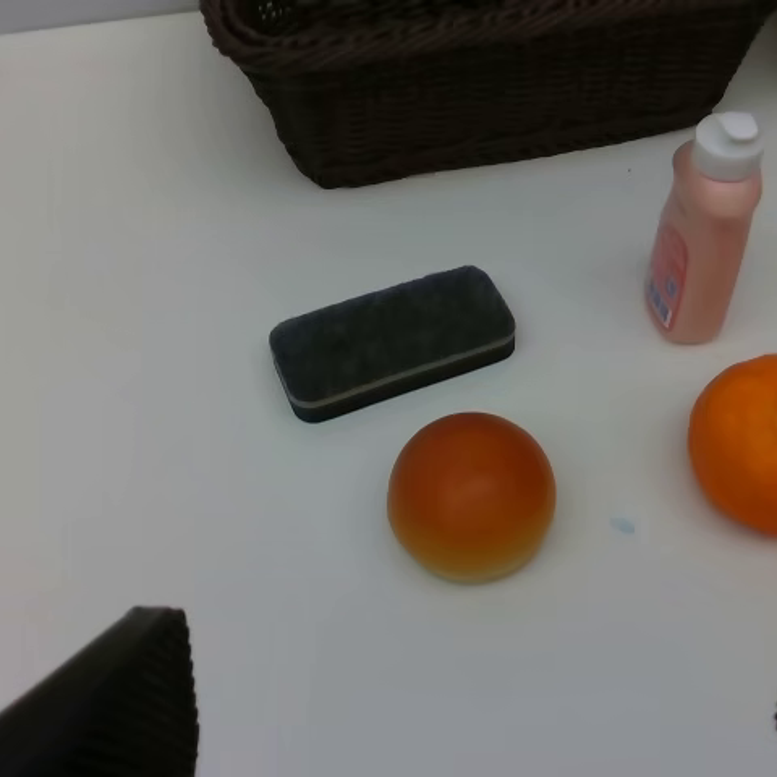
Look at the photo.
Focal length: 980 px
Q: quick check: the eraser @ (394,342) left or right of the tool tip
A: Left!
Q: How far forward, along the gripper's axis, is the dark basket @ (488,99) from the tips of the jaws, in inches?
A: That'd be 15.3 in.
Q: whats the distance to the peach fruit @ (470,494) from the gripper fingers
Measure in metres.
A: 0.215 m.
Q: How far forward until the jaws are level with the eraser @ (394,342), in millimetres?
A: Approx. 293 mm.
